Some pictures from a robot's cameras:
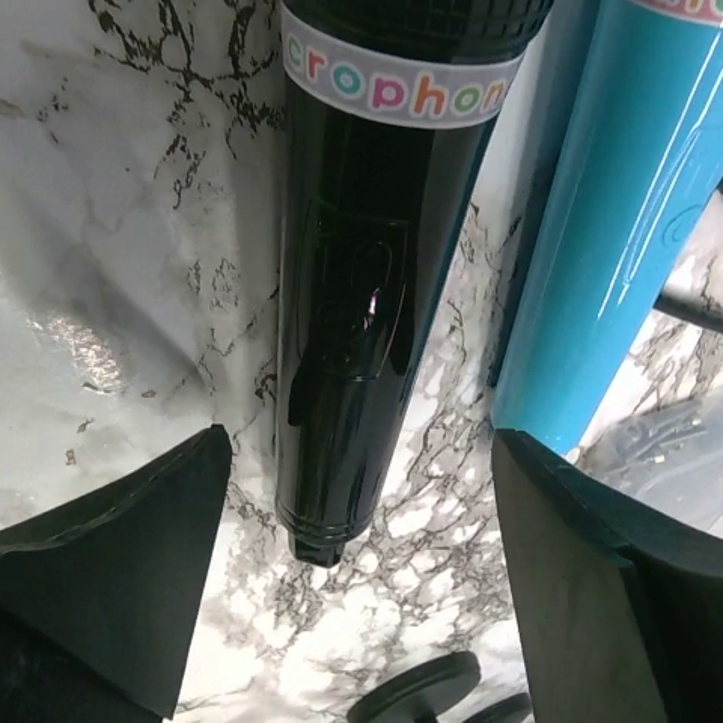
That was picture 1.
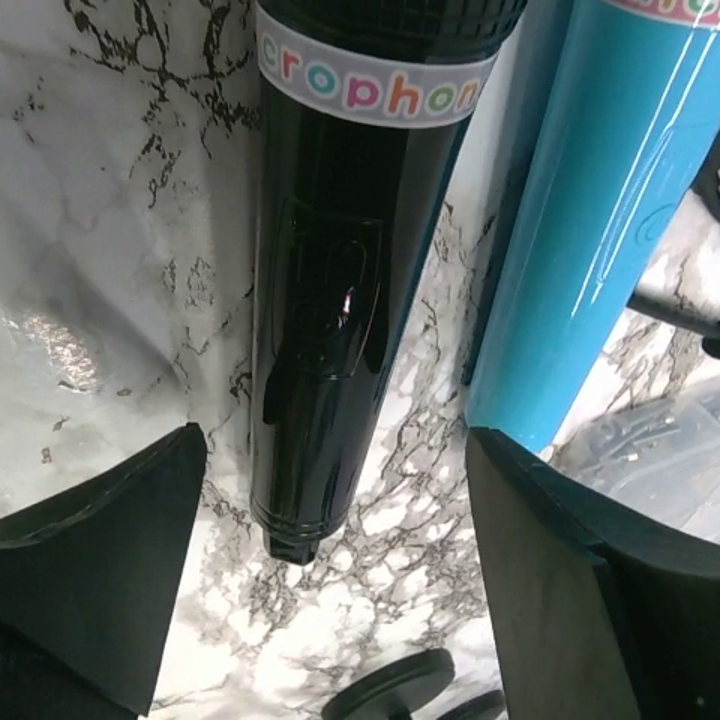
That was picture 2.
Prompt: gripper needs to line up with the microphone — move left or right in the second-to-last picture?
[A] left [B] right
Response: [B]

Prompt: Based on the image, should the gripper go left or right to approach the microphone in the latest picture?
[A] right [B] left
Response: [A]

